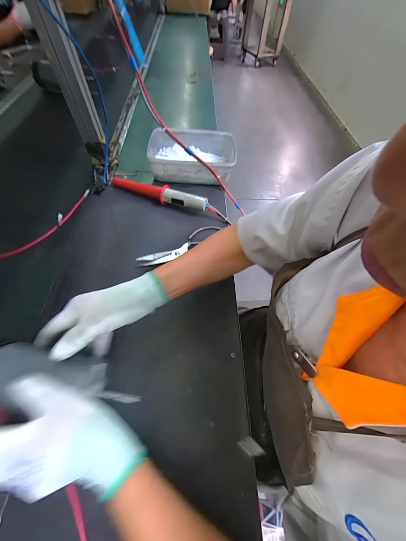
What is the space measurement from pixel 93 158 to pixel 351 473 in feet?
2.286

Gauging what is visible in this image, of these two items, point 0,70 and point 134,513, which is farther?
point 0,70

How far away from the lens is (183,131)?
1.945ft

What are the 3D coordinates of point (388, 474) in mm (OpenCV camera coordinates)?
(112, 123, 128)

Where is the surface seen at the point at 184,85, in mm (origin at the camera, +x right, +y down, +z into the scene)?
(-89, -878, 1010)

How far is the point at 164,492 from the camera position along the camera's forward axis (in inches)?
8.38

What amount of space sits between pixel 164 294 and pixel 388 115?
5.934ft

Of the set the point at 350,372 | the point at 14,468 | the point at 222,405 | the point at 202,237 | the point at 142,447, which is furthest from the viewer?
the point at 202,237

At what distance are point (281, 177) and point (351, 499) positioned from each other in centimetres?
216.2

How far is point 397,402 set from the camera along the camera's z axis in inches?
5.05

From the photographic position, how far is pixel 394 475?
126mm

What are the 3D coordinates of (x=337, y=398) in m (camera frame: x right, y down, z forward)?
(0.098, 0.093, 0.155)

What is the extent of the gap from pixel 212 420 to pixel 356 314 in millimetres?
249

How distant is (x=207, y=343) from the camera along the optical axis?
1.200 feet

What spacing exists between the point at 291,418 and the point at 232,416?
0.489 feet

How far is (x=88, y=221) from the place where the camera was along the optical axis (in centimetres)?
49.0

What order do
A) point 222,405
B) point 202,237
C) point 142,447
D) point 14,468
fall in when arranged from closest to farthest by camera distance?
point 14,468
point 142,447
point 222,405
point 202,237

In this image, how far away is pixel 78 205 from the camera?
507 millimetres

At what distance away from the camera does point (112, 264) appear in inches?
16.77

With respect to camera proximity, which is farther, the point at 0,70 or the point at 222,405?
the point at 0,70

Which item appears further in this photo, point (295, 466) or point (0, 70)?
point (0, 70)

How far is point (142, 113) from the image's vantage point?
2.337 ft

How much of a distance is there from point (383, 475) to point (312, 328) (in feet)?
0.344
